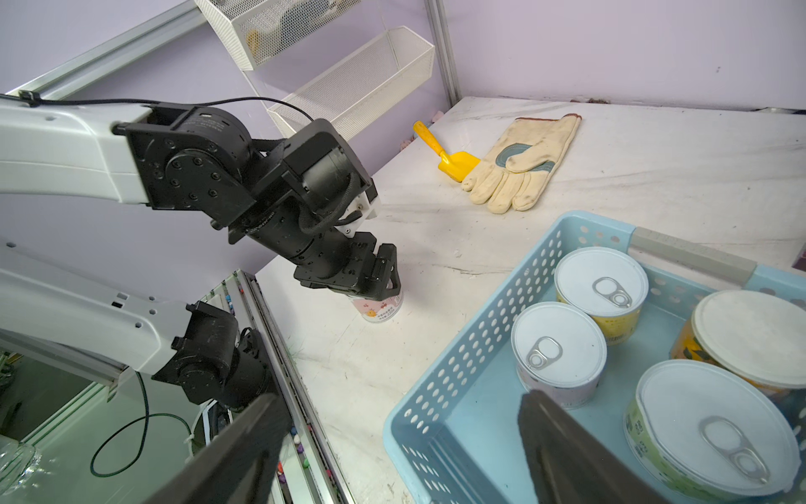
The lateral correction needed for the light-blue basket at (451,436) is to the right.
The vertical component of the light-blue basket's offset from the gripper axis, in the wrist image, is 20.5 centimeters down.
The plain-lidded tin at (558,340) lies roughly 21.8 centimeters from the fingertips.
The approach depth from the fingertips to the light-blue basket is about 11.7 centimeters.
